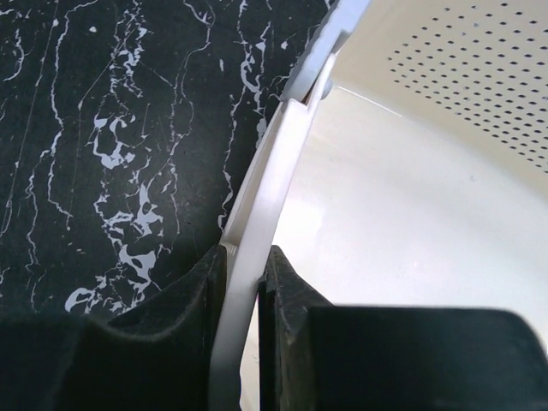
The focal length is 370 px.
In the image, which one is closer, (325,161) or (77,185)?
(77,185)

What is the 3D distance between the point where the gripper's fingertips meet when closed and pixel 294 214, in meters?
0.164

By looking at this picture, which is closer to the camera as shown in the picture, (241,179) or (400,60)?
(400,60)

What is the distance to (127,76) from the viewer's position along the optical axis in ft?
0.946

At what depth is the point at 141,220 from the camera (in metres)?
0.285

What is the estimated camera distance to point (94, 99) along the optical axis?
11.06 inches

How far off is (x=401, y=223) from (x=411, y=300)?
69mm

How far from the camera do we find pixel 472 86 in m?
0.277

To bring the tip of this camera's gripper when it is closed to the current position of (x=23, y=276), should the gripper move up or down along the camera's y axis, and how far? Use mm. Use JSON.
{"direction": "down", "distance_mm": 32}

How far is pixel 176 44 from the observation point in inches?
11.82

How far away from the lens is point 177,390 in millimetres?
59

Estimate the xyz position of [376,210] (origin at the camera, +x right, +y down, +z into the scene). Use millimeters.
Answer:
(90, 4, 330)

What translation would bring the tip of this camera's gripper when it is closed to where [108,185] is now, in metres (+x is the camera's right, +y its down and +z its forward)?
(-0.114, -0.034, 0.131)

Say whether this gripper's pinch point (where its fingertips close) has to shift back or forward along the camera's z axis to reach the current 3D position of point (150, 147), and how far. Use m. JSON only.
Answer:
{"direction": "forward", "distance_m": 0.141}

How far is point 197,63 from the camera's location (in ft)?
0.997

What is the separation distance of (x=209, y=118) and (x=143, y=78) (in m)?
0.060

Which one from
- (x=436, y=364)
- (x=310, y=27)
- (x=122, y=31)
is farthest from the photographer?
(x=310, y=27)

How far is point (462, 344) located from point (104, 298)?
0.287 metres

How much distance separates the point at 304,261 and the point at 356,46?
0.169 meters

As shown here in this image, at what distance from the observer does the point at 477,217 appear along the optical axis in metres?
0.357

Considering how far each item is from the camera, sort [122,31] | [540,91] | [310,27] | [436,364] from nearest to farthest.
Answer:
[436,364]
[540,91]
[122,31]
[310,27]

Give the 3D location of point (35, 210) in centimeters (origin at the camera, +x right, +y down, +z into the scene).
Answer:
(-17.5, 0.3, 26.5)

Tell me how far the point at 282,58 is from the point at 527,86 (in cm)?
18.4

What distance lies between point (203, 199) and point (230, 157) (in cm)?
4.1

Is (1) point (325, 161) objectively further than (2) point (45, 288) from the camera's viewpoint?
Yes

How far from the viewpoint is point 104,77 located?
11.17 inches

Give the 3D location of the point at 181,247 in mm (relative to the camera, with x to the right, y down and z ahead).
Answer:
(-73, 34, 291)
